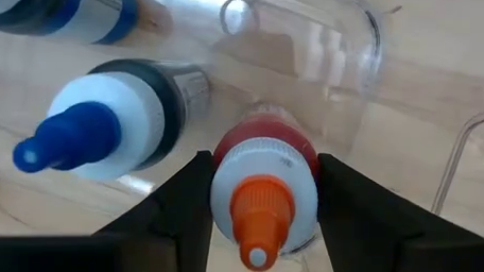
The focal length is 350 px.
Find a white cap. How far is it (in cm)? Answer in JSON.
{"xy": [116, 89], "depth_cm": 8.3}
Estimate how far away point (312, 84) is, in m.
0.18
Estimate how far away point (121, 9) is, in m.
0.15
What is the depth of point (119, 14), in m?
0.15
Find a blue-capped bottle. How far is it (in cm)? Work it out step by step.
Position in the image: (122, 111)
Opposite edges: (92, 70), (128, 171)
Size in the image = sqrt((128 - 92)**2 + (171 - 70)**2) = 107 px
Physical size ~ 2.6 cm
Depth = focal length * physical size / size in the image = 350 * 2.6 / 107 = 8.5 cm
